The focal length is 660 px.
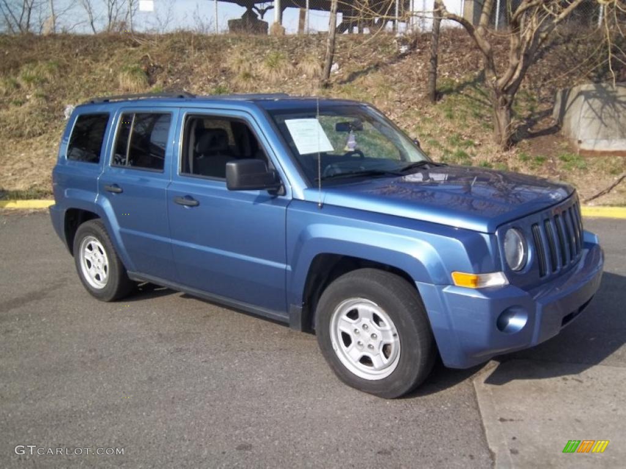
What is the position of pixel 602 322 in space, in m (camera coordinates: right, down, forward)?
(2.32, 0.71, 5.27)

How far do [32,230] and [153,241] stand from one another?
491 centimetres

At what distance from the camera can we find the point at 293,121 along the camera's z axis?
15.5ft

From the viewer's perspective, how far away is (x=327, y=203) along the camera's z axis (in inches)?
166

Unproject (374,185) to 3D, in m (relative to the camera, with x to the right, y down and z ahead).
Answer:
(0.41, -0.33, 4.40)

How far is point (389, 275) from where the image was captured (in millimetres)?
3994

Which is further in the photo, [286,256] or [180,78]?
[180,78]

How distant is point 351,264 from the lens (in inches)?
172

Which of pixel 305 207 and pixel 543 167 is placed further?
pixel 543 167

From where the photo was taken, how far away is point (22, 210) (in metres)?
10.8

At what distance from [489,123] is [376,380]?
10.6 meters

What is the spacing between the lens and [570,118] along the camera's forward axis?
12.9 m

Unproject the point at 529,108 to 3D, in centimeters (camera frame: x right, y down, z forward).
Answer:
(466, -272, 1416)

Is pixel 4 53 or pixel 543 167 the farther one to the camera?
pixel 4 53

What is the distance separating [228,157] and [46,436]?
2.33 meters

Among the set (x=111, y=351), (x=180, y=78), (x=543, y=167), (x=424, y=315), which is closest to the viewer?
(x=424, y=315)

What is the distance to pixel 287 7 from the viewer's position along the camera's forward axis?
1964cm

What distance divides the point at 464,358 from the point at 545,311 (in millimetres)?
531

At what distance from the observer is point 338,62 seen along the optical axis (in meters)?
16.4

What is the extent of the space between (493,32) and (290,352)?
32.2 feet

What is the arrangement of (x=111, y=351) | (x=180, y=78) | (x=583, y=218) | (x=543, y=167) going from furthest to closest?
(x=180, y=78)
(x=543, y=167)
(x=583, y=218)
(x=111, y=351)

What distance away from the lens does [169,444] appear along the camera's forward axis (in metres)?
3.69

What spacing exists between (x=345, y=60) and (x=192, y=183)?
486 inches
